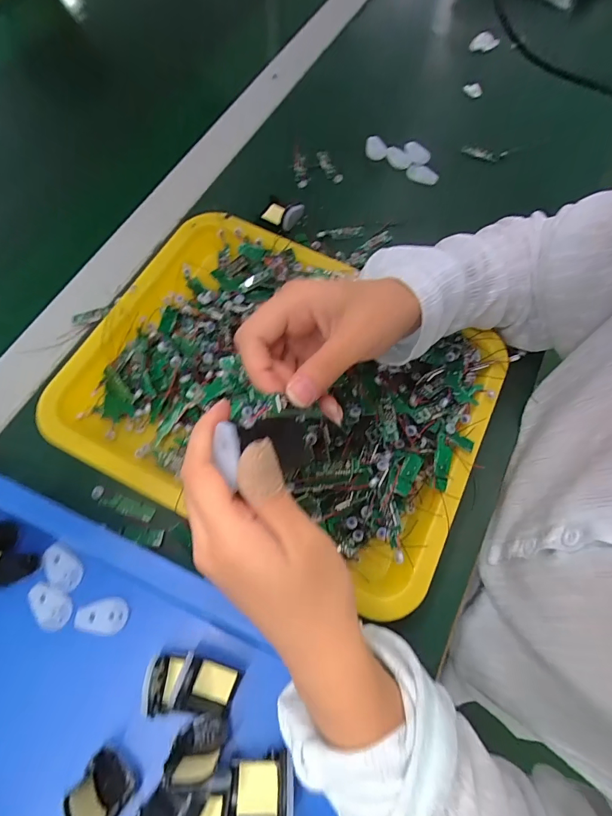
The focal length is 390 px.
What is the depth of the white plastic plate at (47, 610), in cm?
28.5
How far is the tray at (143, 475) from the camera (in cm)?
33.2
